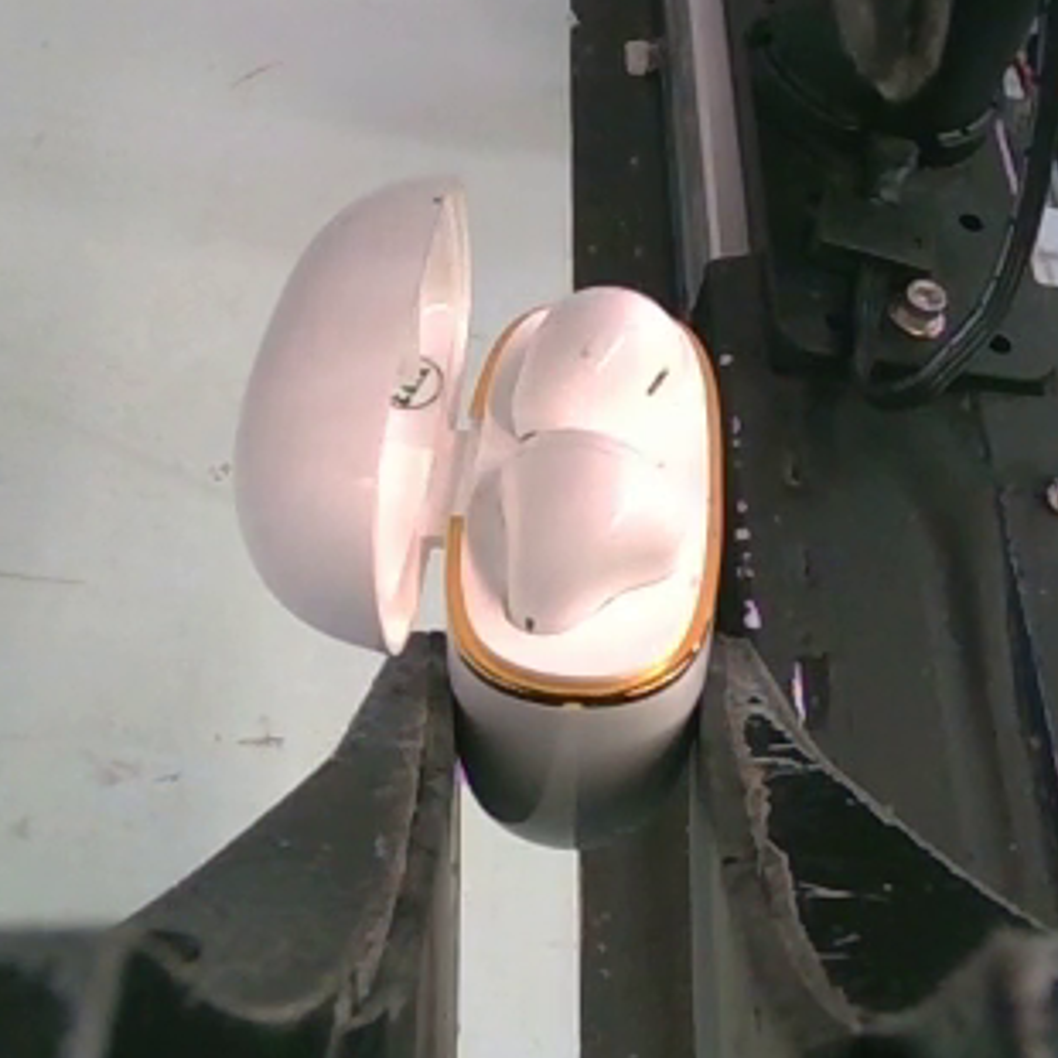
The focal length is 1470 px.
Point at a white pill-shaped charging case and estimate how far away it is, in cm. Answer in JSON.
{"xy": [564, 486], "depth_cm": 11.9}
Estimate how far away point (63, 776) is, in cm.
24.8
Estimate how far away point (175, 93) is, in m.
0.347
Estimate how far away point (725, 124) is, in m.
0.382
